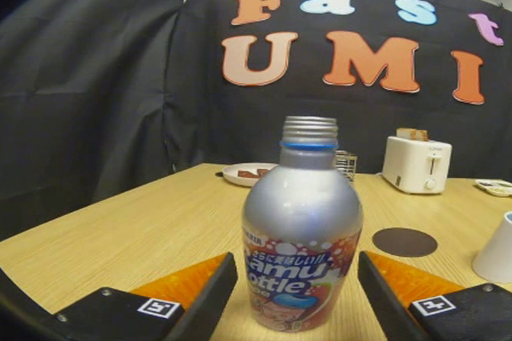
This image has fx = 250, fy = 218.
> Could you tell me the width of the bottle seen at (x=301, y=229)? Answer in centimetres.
About 6.4 cm.
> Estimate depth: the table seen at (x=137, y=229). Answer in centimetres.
About 31.0 cm.
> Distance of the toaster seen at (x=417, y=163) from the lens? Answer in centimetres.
About 52.9 cm.
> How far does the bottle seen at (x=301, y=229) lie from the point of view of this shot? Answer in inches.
About 4.5 in.
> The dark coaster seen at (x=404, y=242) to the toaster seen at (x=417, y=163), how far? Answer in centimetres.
About 29.1 cm.
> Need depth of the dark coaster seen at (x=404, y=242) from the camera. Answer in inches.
About 12.2 in.
